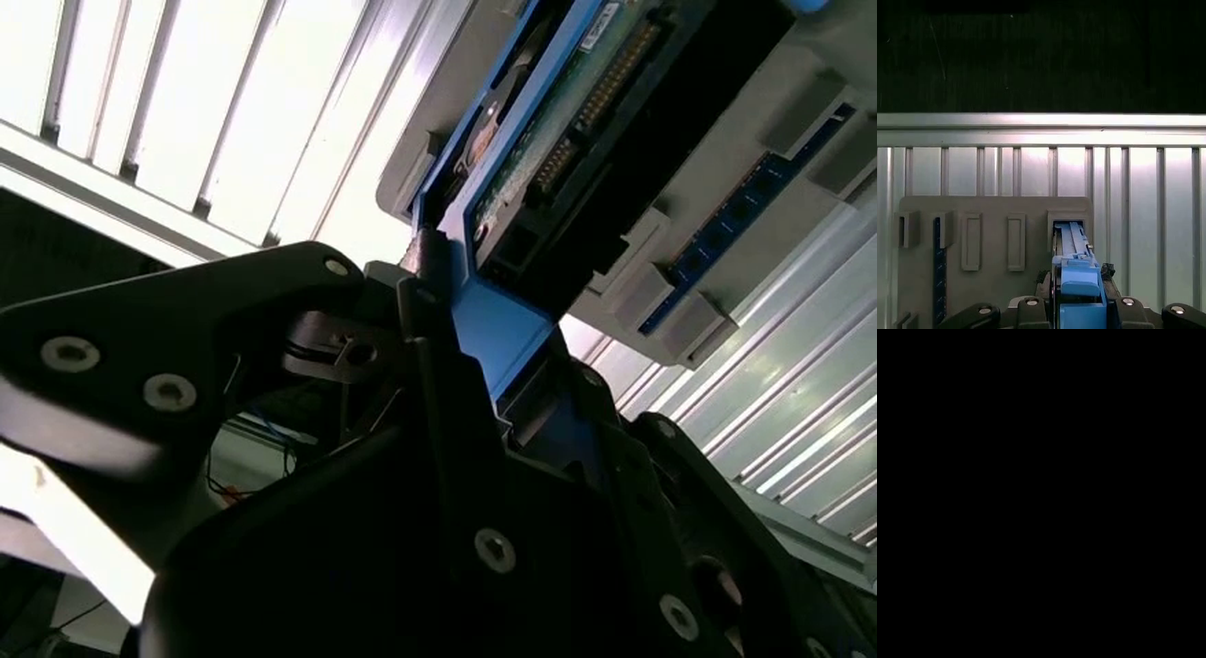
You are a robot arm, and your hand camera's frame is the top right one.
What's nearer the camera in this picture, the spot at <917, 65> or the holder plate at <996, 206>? holder plate at <996, 206>
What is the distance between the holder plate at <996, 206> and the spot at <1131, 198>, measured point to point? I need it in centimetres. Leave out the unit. 14.7
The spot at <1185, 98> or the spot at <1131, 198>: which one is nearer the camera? spot at <1131, 198>
